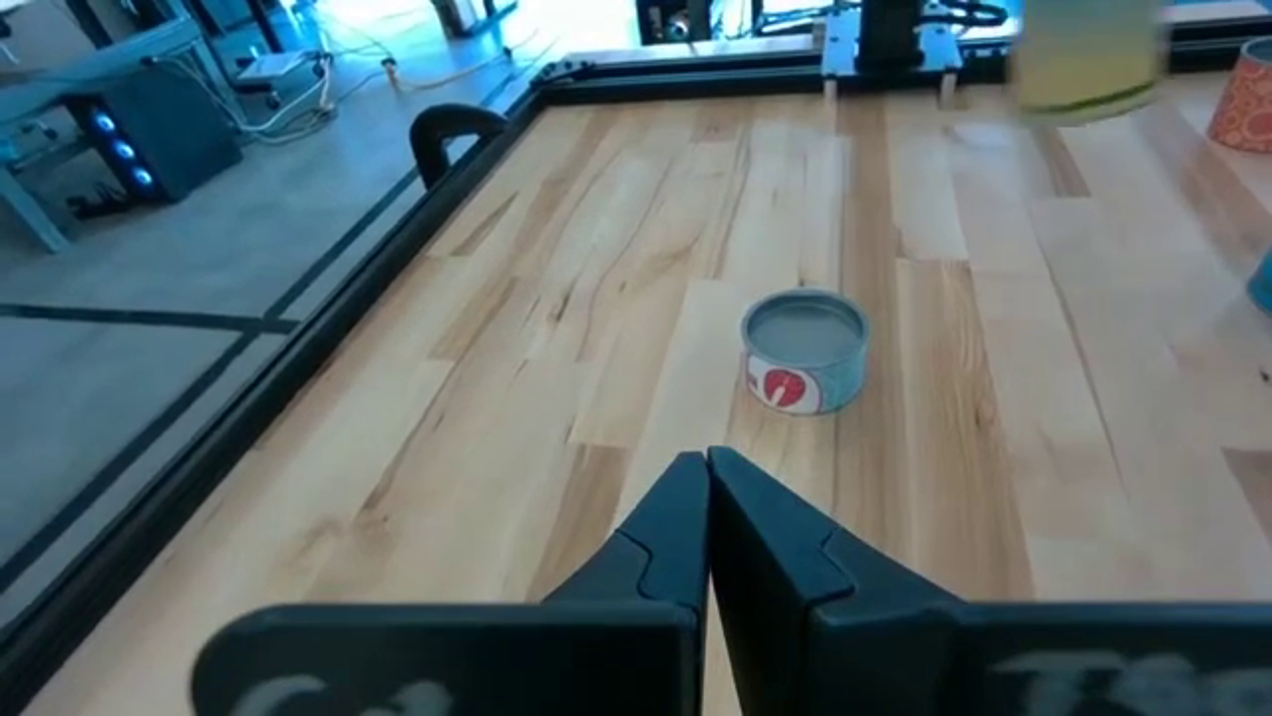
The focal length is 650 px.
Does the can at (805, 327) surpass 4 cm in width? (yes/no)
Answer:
yes
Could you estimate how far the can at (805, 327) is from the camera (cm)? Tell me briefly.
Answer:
Close to 34.3 cm.
